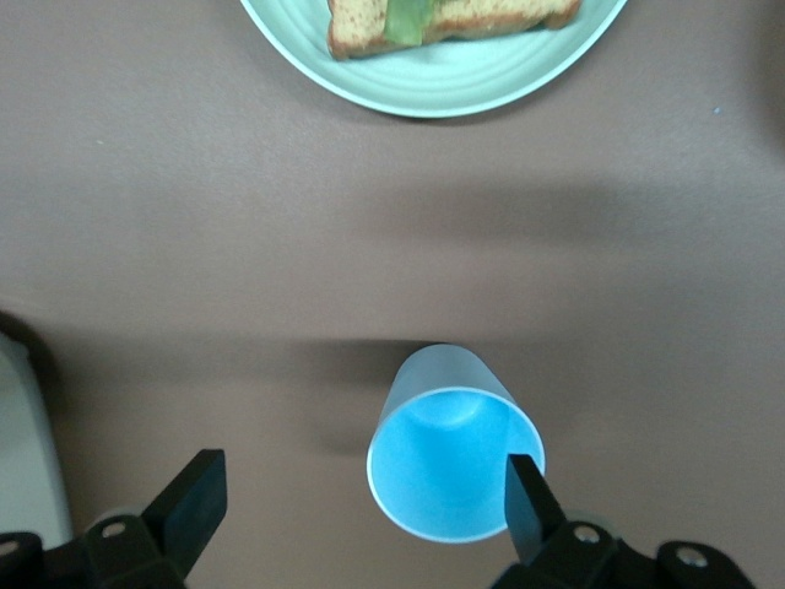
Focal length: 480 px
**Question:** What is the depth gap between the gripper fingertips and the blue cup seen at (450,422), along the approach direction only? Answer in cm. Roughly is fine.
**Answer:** 12

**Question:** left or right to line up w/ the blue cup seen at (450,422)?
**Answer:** right

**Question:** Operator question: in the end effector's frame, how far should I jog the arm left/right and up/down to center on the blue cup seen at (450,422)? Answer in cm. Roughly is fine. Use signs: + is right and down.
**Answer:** [4, 2]

